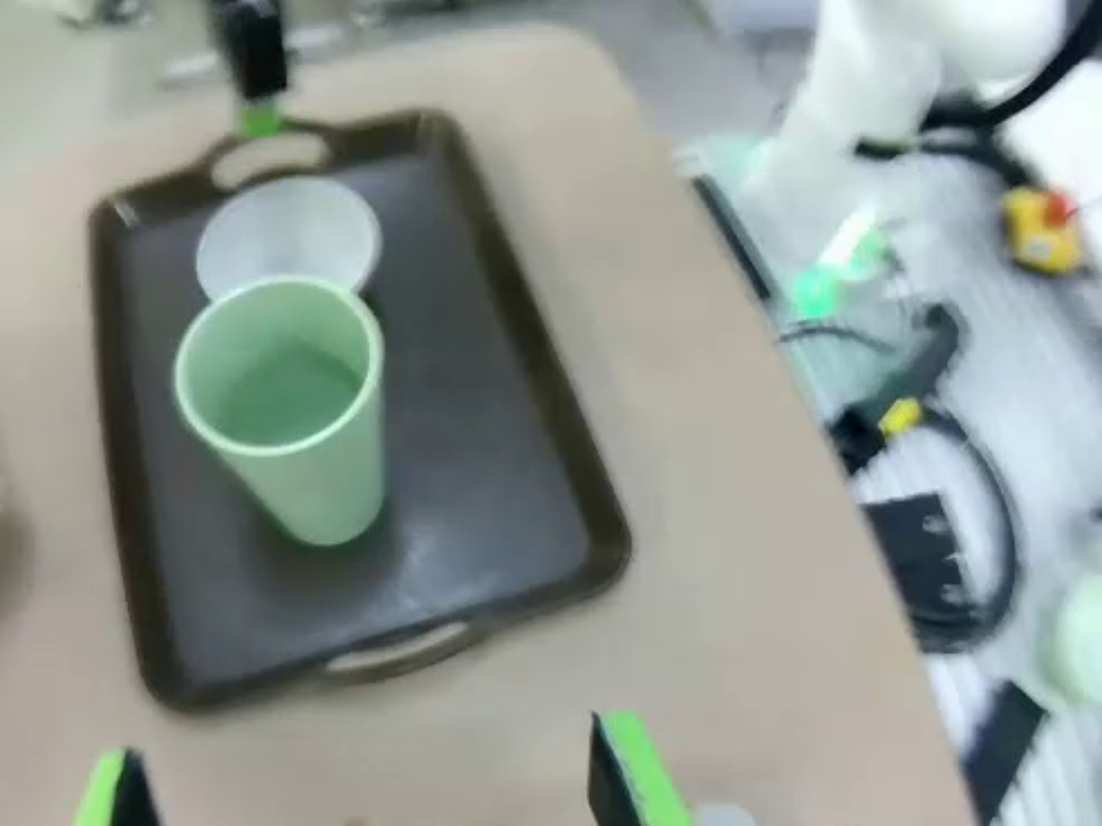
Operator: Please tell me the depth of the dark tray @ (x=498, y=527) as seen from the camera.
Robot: around 47.7cm
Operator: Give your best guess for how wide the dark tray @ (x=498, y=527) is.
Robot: around 28.5cm
